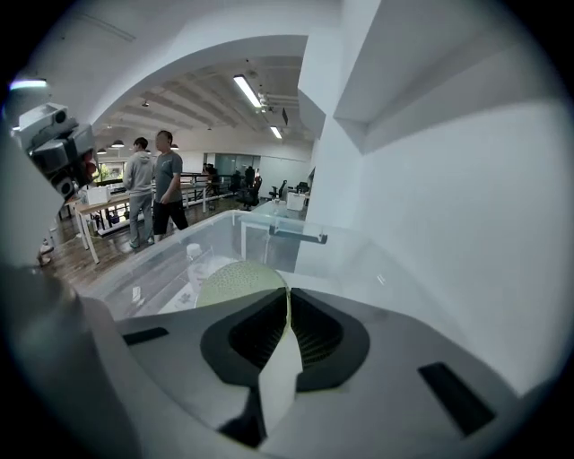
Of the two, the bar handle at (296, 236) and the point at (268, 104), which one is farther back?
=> The point at (268, 104).
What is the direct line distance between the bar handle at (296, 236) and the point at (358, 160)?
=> 43.8 centimeters.
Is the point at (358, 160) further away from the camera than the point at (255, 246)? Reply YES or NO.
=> YES.
